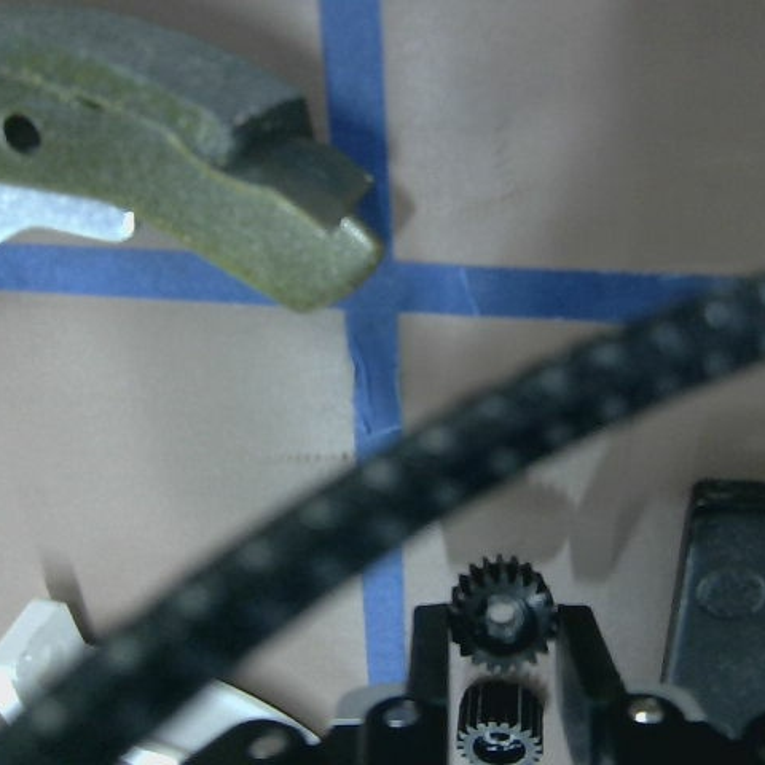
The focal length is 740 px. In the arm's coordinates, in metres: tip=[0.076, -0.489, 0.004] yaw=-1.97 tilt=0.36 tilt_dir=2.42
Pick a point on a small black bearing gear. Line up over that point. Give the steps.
Small black bearing gear: at (502, 603)
Going straight down, the gripper lands at: (501, 650)
Gap right in the image ≈ 0.000 m
Gap up in the image ≈ 0.016 m
Image right, in the arm's axes = (cos(yaw), sin(yaw)) = (cos(-1.97), sin(-1.97)) = (-0.389, -0.921)
Image up, in the arm's axes = (-sin(yaw), cos(yaw)) = (0.921, -0.389)
Move = gap right × image right + gap up × image up = 0.000 × (-0.389, -0.921) + 0.016 × (0.921, -0.389) = (0.015, -0.006) m
Target = tip + move = (0.076, -0.489) + (0.015, -0.006) = (0.091, -0.495) m
Distance to move = √(0.015² + (-0.006)²) = 0.016 m
Lined up already (within 0.02 m)? 0.016 < 0.02, so yes
